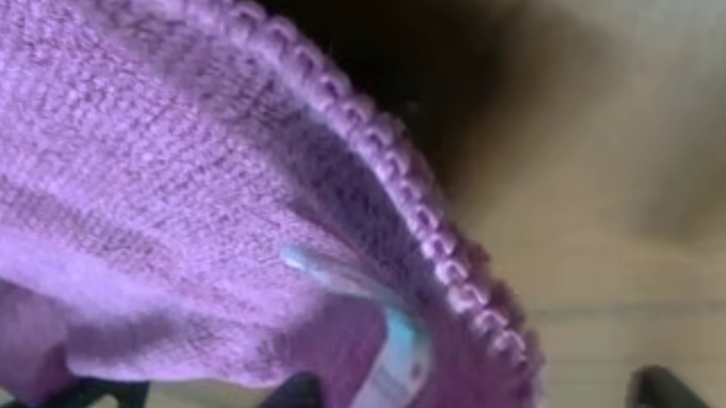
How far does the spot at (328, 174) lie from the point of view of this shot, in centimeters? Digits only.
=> 8.5
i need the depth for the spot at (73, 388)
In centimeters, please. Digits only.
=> 28.3
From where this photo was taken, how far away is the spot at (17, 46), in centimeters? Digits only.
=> 9.8
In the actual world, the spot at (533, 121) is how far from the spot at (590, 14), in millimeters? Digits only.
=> 19
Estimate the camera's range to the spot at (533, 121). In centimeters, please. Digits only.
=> 7.7
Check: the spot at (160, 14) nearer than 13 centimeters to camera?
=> Yes.
